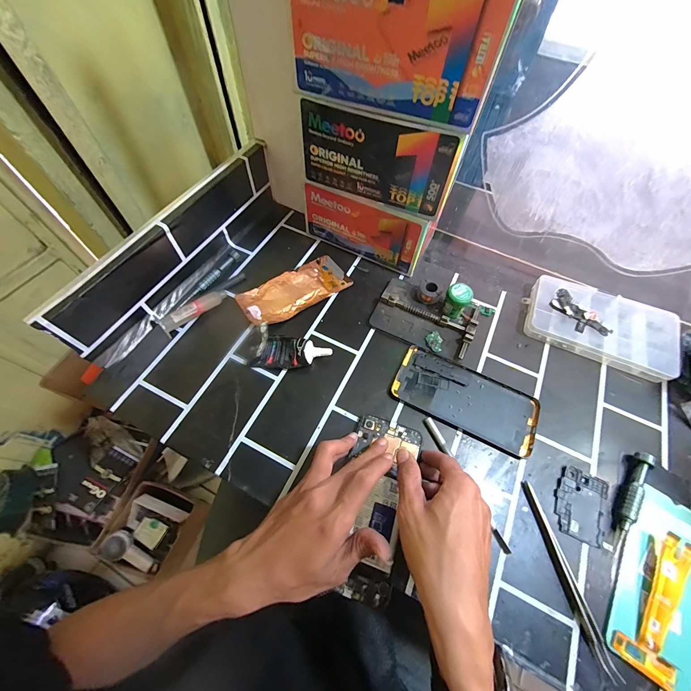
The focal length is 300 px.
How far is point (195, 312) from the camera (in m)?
0.375
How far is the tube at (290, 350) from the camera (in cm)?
36.2
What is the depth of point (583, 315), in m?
0.383
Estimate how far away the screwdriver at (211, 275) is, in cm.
41.6
